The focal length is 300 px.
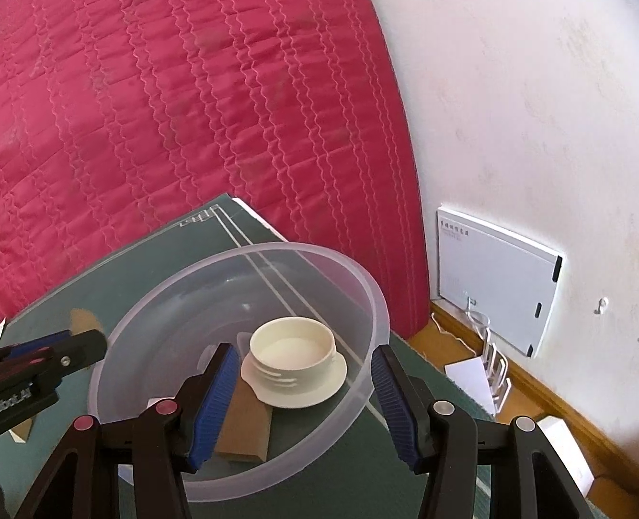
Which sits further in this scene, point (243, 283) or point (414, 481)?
point (243, 283)

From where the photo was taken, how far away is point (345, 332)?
20.7 centimetres

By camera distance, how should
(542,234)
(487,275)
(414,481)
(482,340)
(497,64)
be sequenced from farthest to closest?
(482,340) > (487,275) > (542,234) > (497,64) > (414,481)

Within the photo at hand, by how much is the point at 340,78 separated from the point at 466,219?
47.4 centimetres

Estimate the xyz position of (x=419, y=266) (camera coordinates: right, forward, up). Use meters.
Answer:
(0.327, 0.931, -0.021)

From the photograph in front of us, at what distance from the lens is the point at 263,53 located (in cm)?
51.0

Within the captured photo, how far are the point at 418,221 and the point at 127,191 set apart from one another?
78.1 cm

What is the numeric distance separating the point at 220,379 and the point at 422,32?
30.98 inches

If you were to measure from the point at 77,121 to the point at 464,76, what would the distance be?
0.818m

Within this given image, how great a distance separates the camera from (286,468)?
10.1 cm

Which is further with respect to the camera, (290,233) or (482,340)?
(482,340)

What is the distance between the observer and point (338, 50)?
1.872ft

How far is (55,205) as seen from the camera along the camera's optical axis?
420 millimetres

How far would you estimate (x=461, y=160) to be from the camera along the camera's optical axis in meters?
0.656

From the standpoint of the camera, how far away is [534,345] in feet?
2.018

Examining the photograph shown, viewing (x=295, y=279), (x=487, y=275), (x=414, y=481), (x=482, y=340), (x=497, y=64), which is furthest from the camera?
(x=482, y=340)

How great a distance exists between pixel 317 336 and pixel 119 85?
1.953 feet

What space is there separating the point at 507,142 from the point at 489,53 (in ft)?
0.659

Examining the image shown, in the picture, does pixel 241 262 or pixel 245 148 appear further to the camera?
pixel 245 148

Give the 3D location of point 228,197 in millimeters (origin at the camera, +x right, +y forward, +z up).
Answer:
(-184, 577, 127)

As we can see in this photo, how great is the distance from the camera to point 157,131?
48.0 cm

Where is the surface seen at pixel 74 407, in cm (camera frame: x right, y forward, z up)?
(-22.9, 18.0, -13.7)

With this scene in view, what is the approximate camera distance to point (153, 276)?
364mm
